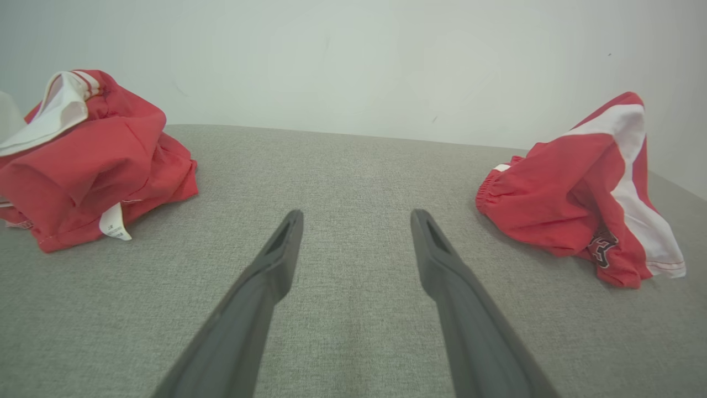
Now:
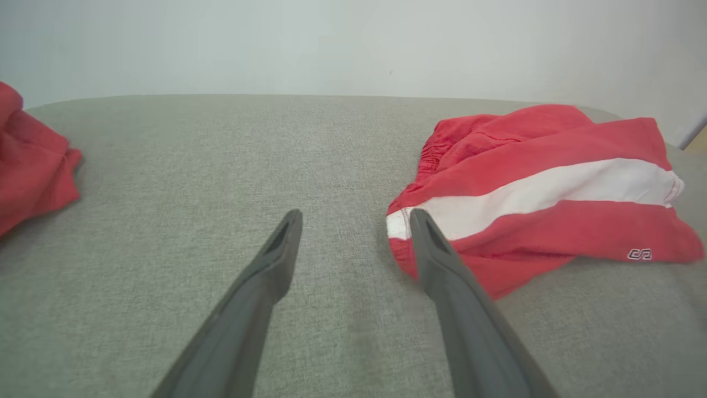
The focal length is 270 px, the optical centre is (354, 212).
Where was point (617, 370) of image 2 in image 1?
[624, 382]
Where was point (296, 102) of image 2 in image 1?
[355, 140]
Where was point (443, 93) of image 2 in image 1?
[482, 141]
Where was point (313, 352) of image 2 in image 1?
[365, 321]
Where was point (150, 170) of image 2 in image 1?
[247, 181]
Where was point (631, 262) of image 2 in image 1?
[646, 297]
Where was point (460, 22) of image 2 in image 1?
[501, 81]
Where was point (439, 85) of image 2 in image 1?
[479, 134]
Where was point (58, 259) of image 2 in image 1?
[183, 233]
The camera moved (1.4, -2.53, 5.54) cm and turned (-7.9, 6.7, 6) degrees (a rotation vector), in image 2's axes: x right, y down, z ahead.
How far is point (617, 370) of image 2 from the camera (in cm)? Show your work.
Same point in image 1: (624, 382)
Lens distortion: too large to triangulate
Depth ≈ 16.2 cm
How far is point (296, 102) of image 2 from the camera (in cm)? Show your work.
Same point in image 1: (355, 140)
Lens distortion: small
Corrected for the turn = (355, 140) rotated by (7.9, -6.7, -6) degrees = (313, 100)
Shift in x = 313 − 296 = 17 px
Pixels from centre = 313 − 354 = -41 px
Depth = (focal length × move right − pixels from centre × move ahead) / shift = (270 × 1.4 − (-41) × 5.54) / 17 = (378 − (-227.14)) / 17 = 605.14 / 17 = 35.6 cm
